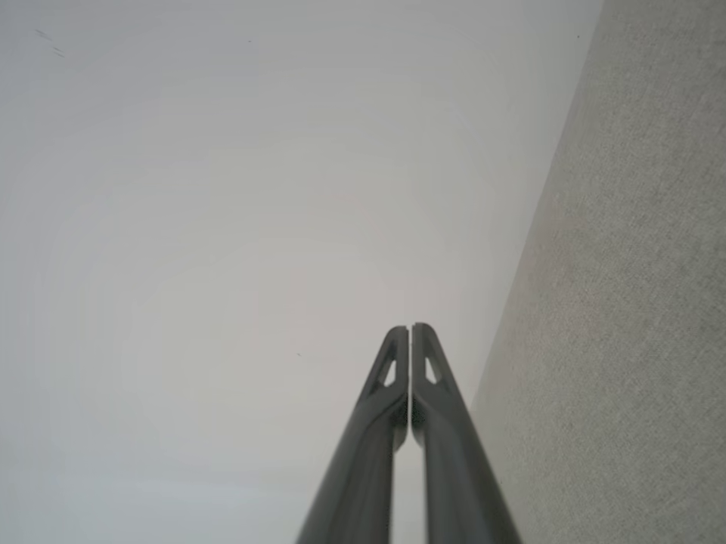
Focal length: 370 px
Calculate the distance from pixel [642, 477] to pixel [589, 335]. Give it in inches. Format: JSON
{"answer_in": 3.6}

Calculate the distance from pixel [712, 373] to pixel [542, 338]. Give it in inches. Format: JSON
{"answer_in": 7.0}

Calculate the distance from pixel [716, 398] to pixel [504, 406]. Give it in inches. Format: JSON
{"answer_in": 11.5}

